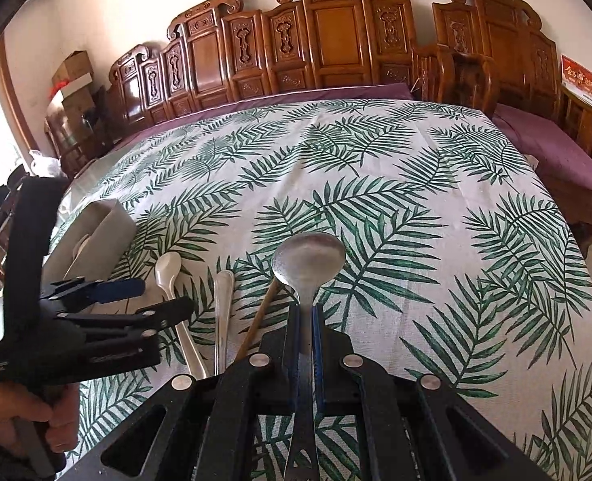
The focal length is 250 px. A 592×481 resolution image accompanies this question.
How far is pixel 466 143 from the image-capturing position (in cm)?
28.8

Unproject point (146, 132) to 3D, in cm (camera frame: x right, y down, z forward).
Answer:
(-94.5, -68.3, 125.7)

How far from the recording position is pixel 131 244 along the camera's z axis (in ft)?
0.906

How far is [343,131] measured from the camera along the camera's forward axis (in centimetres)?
35.8

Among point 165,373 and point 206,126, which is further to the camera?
point 206,126

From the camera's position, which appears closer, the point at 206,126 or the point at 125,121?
the point at 206,126

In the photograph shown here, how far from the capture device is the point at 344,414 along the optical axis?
0.063m

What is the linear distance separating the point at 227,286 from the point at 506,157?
1.331ft

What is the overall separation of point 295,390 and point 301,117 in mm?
457

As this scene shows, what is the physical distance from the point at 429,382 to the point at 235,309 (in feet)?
0.494

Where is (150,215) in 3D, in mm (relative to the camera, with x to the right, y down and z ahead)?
(-207, -38, 311)

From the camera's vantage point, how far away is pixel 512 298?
134 mm

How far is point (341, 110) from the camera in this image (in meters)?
0.425

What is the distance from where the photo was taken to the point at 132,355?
0.099 metres

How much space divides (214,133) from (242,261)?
38.2cm

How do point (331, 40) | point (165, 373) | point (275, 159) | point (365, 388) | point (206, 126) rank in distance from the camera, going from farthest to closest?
point (331, 40), point (206, 126), point (275, 159), point (165, 373), point (365, 388)

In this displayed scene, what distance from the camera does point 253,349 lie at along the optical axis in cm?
15.8

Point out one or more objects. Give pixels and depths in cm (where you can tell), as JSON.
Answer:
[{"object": "bench", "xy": [557, 147]}, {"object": "metal spoon", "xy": [308, 256], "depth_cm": 14.2}, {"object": "white spoon", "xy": [168, 267], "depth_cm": 21.6}, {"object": "palm-leaf cloth", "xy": [387, 171], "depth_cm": 26.5}, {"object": "purple cloth", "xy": [265, 98], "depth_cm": 100.4}]
